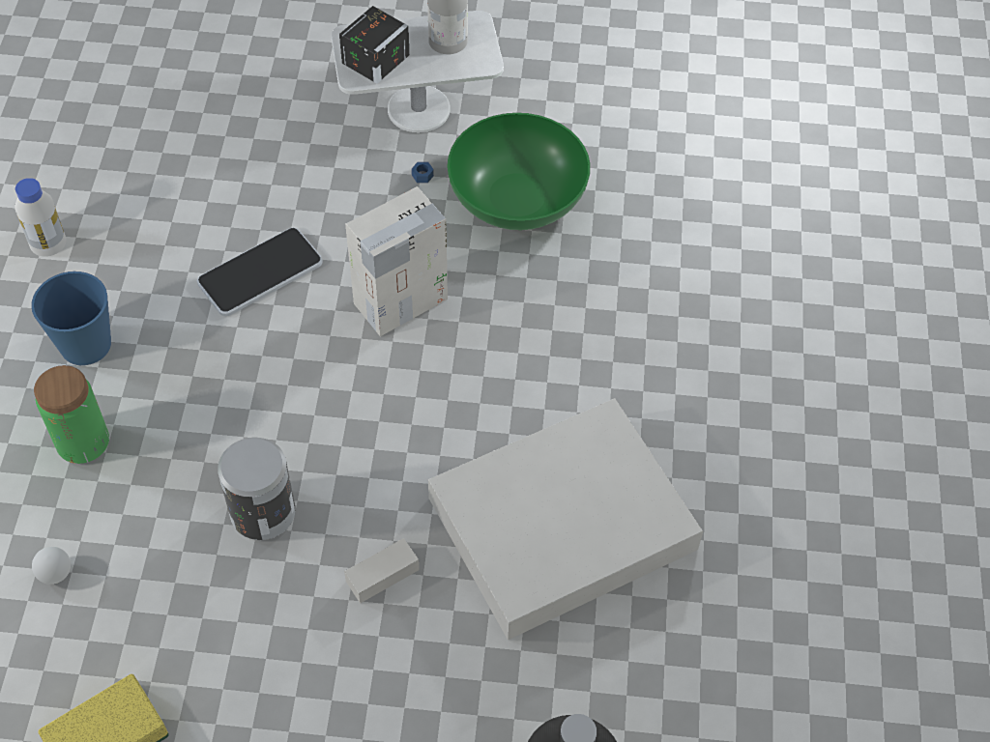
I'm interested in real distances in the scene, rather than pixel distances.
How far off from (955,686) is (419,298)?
0.763 m

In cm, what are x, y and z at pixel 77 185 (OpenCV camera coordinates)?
(-55.1, -24.6, 197.1)

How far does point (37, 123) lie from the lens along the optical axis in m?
2.031

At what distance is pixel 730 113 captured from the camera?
206.1 cm

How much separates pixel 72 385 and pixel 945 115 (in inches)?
48.19

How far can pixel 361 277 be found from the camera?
5.871 feet

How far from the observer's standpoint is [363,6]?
2.168 meters

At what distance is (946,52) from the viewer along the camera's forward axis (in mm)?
2134

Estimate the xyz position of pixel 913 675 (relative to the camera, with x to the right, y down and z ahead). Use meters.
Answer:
(0.450, 0.328, 1.607)

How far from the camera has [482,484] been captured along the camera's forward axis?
1.677 m

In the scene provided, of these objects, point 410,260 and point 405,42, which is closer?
point 410,260

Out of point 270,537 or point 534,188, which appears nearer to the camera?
point 270,537

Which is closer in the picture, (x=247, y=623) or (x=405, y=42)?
(x=247, y=623)

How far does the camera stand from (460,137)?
1946 millimetres

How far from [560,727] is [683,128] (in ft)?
3.324

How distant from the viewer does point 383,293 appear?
1776mm

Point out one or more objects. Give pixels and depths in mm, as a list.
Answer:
- phone (259,271): 1885 mm
- can (257,488): 1596 mm

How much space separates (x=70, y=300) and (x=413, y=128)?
520mm
